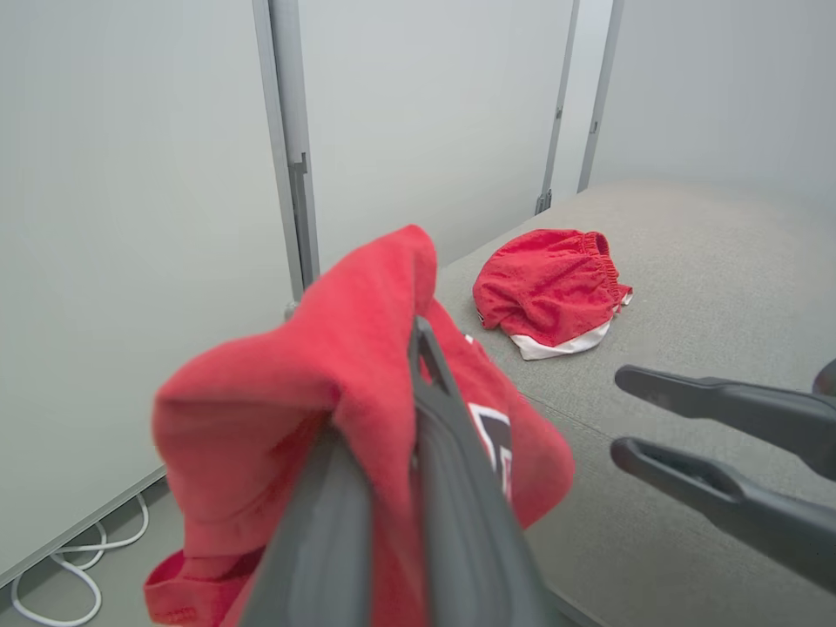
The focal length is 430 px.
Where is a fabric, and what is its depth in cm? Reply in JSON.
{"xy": [550, 294], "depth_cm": 47.2}
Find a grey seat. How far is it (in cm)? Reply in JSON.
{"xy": [740, 312], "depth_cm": 50.5}
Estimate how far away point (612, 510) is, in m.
0.379
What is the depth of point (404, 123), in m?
0.860
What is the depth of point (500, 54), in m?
1.033
